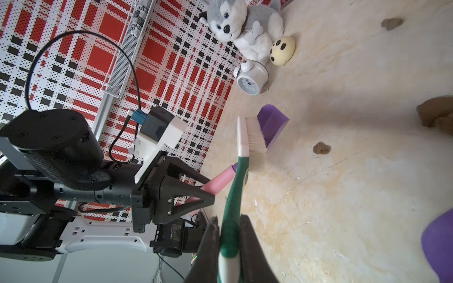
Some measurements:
Now determine: the clock or the white-and-green bristle brush, which is farther from the camera? The clock
Planning a pinch grasp: is the clock narrower than the 200 mm finger gap? (yes/no) Yes
Estimate how far the white-and-green bristle brush @ (252, 149) lies from the clock @ (250, 73) in the physical scene. Answer in millimeters. 318 mm
